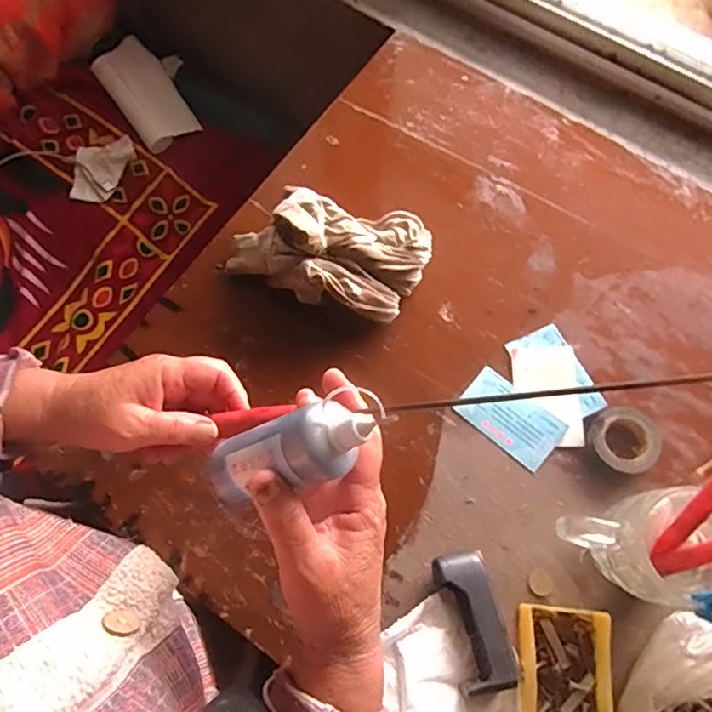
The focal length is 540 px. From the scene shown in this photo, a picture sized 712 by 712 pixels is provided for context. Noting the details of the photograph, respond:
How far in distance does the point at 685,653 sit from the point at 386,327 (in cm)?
34.1

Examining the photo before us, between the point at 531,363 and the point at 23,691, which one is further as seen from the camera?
the point at 531,363

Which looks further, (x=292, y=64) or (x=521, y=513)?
(x=292, y=64)

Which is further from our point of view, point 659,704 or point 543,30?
point 543,30

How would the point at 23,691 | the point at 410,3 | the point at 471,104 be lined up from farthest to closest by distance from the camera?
the point at 410,3
the point at 471,104
the point at 23,691

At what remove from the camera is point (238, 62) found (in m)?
0.83

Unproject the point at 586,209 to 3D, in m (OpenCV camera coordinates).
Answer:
(0.232, -0.146, 0.576)

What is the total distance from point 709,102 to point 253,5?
0.57 metres

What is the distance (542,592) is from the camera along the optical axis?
0.44 meters

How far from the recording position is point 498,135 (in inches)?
23.88

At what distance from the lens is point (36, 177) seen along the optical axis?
0.79 m

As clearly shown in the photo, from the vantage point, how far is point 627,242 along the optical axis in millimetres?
564

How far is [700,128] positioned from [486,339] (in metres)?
0.36

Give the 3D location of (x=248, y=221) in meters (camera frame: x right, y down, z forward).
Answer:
(-0.109, -0.134, 0.550)

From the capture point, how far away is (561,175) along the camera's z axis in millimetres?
591

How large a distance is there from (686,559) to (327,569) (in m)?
0.28

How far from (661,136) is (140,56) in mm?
747

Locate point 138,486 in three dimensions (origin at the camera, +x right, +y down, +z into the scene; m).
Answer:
(-0.186, 0.112, 0.448)

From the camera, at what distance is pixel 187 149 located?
84.5cm

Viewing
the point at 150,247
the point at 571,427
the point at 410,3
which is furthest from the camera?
the point at 150,247

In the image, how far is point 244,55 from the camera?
820mm

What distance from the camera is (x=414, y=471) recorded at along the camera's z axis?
1.524ft

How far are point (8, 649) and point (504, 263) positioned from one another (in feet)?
1.61
